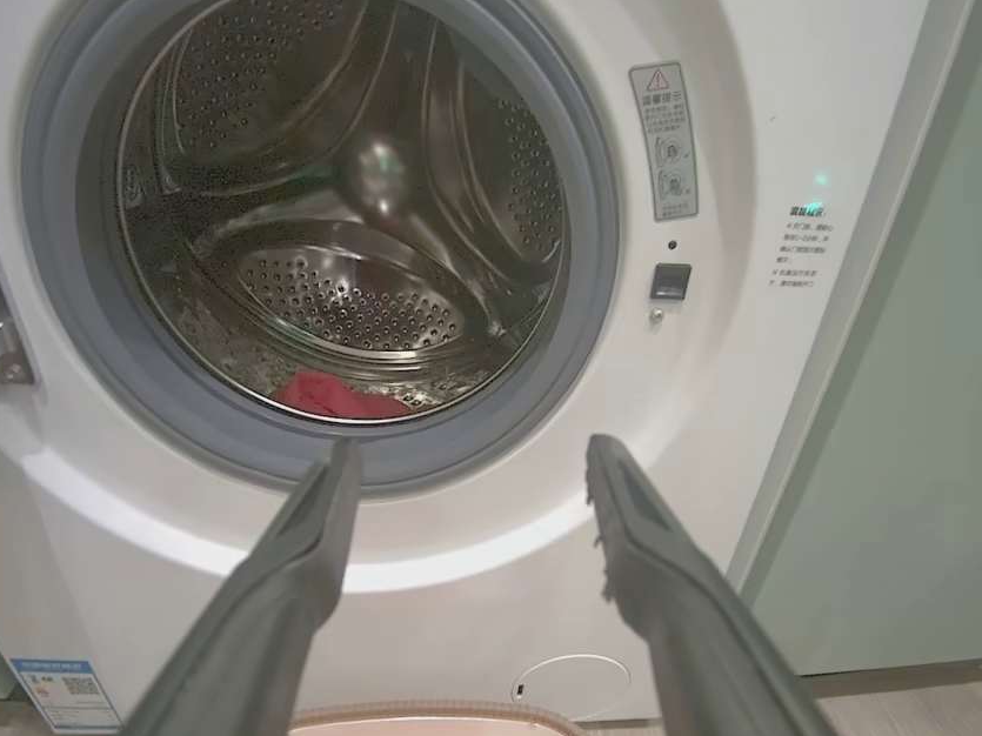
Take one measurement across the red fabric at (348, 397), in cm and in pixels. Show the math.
Real size ~ 9.9 cm
Edge pixels: (283, 386), (409, 409)
Size in pixels = sqrt((409 - 283)**2 + (409 - 386)**2) = 128 px
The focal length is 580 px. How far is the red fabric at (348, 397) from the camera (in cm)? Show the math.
Distance = focal length * real size / size in pixels = 580 * 9.9 / 128 = 44.9 cm
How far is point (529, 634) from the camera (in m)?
0.498
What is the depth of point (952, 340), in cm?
38.5
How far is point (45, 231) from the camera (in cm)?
31.8
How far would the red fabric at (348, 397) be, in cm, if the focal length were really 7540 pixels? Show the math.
Distance = focal length * real size / size in pixels = 7540 * 9.9 / 128 = 583.2 cm
